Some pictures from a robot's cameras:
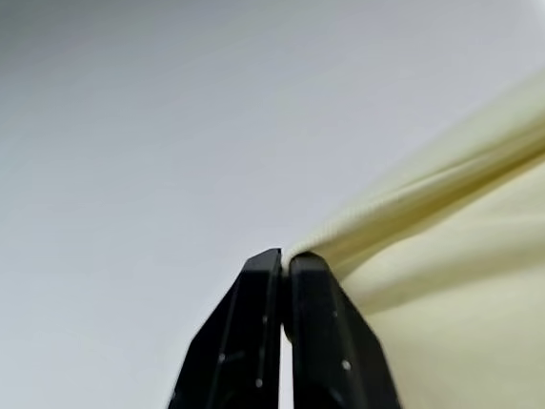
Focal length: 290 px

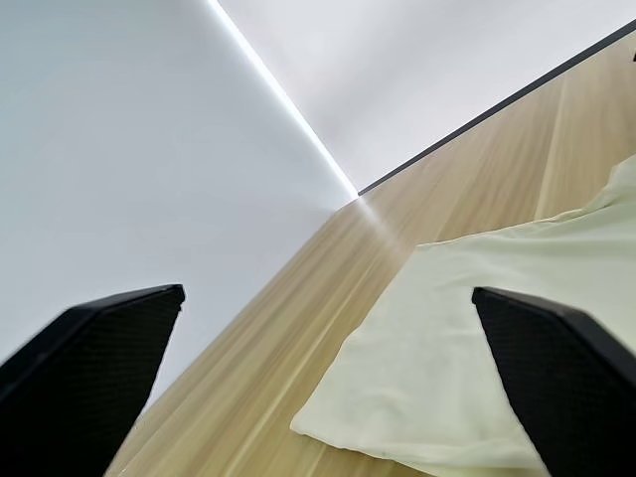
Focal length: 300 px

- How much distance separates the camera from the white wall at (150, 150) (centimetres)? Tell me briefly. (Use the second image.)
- About 70.7 cm.
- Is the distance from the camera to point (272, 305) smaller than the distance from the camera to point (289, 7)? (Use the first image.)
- yes
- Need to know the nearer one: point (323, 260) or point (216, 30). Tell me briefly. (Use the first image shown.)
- Going with point (323, 260).
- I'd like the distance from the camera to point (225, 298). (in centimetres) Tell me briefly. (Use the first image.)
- 6.7 cm from the camera.
